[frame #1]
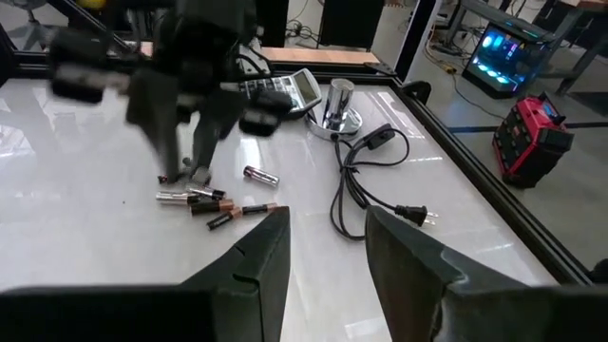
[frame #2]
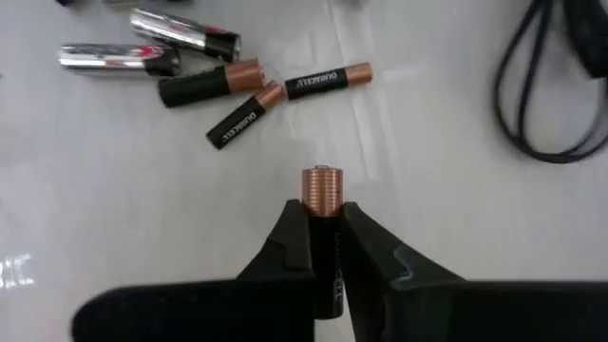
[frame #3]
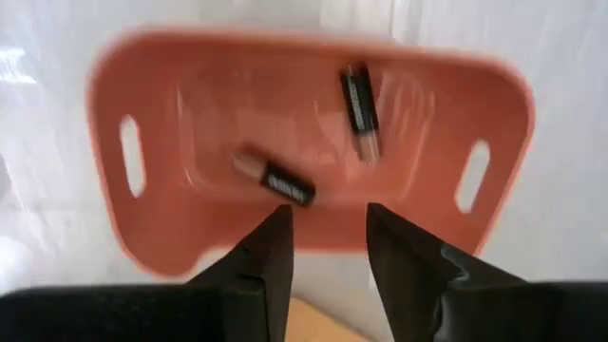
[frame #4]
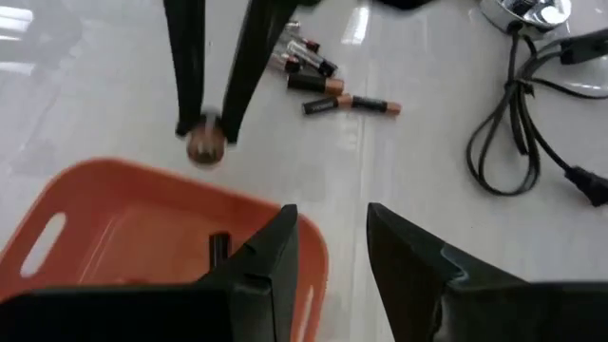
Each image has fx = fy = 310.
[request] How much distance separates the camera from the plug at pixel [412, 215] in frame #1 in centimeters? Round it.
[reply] Around 38 centimetres.
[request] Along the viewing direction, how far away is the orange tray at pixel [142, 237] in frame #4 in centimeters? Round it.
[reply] Around 21 centimetres.
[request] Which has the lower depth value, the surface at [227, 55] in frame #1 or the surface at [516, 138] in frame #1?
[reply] The surface at [227, 55] in frame #1.
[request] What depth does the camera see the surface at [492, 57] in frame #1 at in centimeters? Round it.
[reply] Around 289 centimetres.
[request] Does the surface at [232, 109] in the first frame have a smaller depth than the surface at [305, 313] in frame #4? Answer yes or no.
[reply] No.
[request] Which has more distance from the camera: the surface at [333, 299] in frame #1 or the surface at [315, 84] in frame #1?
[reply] The surface at [315, 84] in frame #1.
